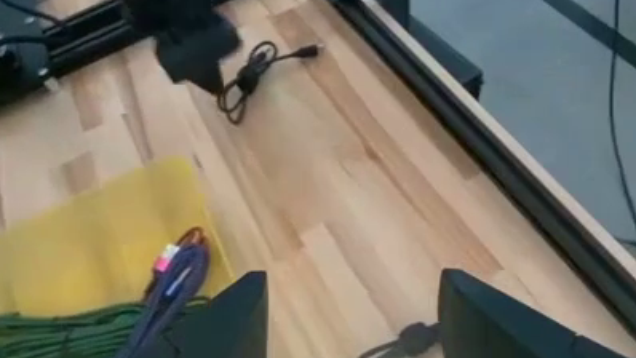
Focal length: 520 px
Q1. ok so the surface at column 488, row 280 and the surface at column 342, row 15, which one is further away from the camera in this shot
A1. The surface at column 342, row 15

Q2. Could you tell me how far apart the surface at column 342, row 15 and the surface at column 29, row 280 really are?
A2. 40.0 centimetres

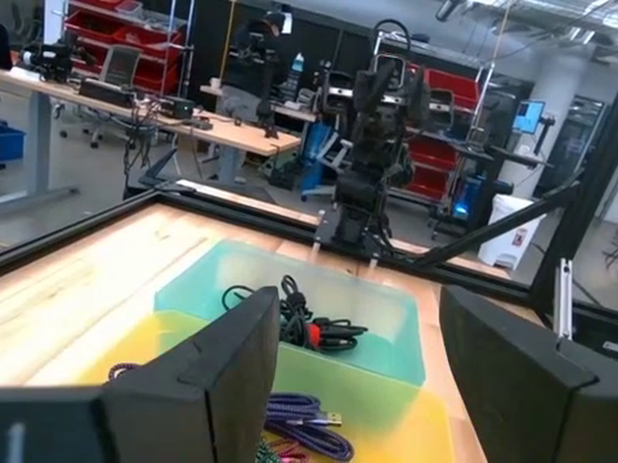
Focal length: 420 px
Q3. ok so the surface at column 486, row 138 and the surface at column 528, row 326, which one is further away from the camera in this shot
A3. The surface at column 486, row 138

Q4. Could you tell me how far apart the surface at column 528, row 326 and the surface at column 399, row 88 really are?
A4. 56.1 centimetres

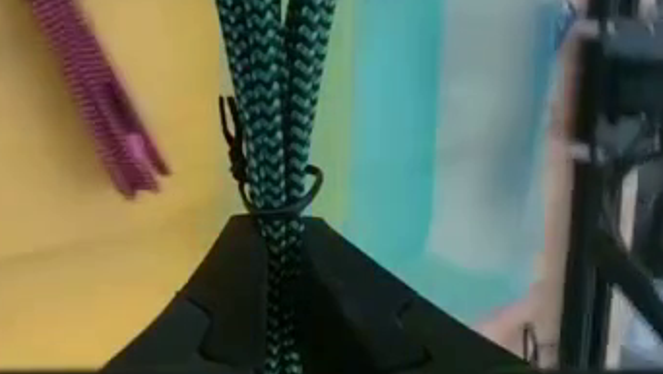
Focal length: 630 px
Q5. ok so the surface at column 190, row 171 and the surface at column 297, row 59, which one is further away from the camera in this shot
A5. The surface at column 190, row 171

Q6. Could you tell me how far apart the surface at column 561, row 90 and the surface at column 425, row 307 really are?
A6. 53.3 centimetres

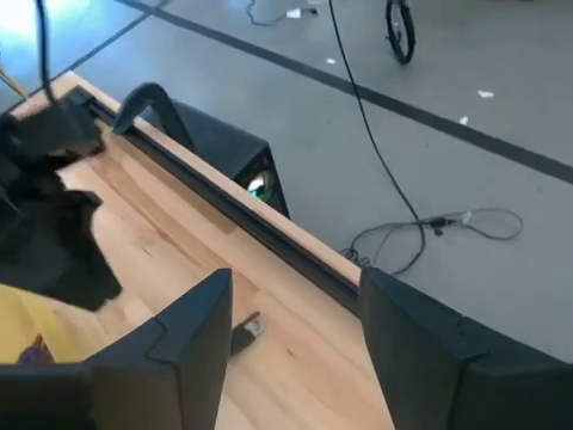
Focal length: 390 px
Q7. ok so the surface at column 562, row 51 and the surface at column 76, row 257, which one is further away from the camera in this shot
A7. The surface at column 562, row 51

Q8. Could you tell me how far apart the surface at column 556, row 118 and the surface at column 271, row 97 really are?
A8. 117.0 centimetres

